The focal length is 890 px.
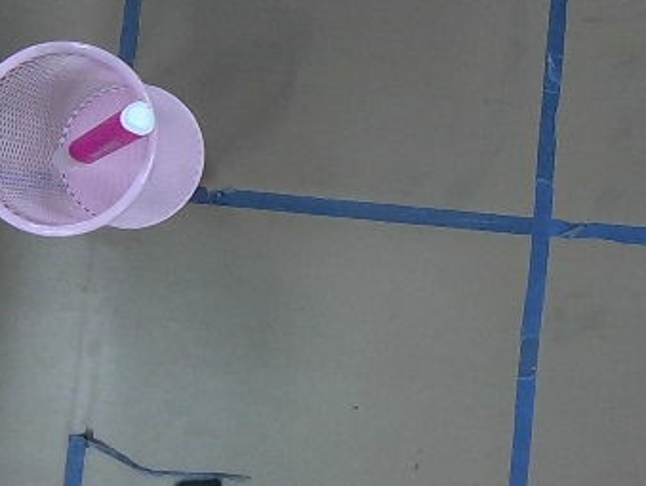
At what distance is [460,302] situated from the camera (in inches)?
19.39

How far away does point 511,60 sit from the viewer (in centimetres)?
48.7

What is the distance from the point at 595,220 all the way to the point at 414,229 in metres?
0.101

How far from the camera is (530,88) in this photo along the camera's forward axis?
19.12 inches

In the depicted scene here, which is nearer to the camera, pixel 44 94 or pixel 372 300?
pixel 44 94

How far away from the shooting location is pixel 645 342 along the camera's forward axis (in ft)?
1.572

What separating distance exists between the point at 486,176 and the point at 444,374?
0.369ft

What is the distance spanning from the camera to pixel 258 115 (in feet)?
1.663

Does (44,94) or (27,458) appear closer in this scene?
(44,94)

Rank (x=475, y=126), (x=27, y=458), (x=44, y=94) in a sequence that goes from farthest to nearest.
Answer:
1. (x=27, y=458)
2. (x=475, y=126)
3. (x=44, y=94)

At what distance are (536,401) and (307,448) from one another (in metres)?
0.129

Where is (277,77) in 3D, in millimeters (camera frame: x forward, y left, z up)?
(505, 26, 94)

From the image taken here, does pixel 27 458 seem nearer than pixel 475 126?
No

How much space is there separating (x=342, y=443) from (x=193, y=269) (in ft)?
0.418

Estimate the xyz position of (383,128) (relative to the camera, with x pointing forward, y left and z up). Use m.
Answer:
(0.497, -0.034, 0.064)

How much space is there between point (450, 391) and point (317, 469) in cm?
8.5

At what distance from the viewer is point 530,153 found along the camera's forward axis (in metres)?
0.486

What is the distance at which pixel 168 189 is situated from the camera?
0.485m

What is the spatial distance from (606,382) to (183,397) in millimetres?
235

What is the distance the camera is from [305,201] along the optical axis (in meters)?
0.504

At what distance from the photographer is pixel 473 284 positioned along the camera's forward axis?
0.491 m

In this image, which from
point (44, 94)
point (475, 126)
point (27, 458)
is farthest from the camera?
point (27, 458)

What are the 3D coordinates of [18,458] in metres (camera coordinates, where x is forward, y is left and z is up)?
(0.527, 0.168, -0.119)
